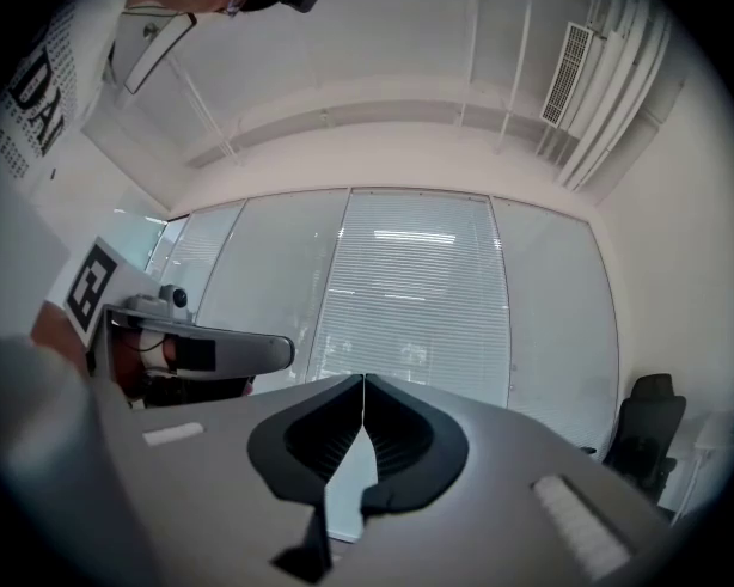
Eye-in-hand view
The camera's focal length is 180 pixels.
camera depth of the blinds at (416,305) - 1.05 m
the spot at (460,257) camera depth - 1.10 m
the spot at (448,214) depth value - 1.20 m
